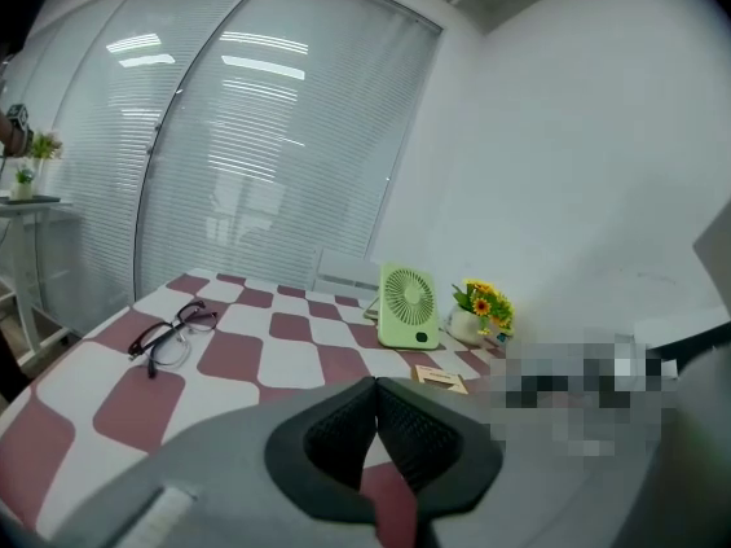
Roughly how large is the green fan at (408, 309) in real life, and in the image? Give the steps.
True size ≈ 15.3 cm
Edge pixels: (408, 268), (408, 347)
Size in pixels = 347 - 268 = 79 px
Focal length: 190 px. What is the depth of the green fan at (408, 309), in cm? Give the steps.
Depth = focal length * true size / size in pixels = 190 * 15.3 / 79 = 36.8 cm
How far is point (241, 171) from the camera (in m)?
0.621
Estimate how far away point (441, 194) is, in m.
0.890
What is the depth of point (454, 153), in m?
0.845
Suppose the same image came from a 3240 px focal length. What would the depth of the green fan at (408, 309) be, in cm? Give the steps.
Depth = focal length * true size / size in pixels = 3240 * 15.3 / 79 = 627.5 cm
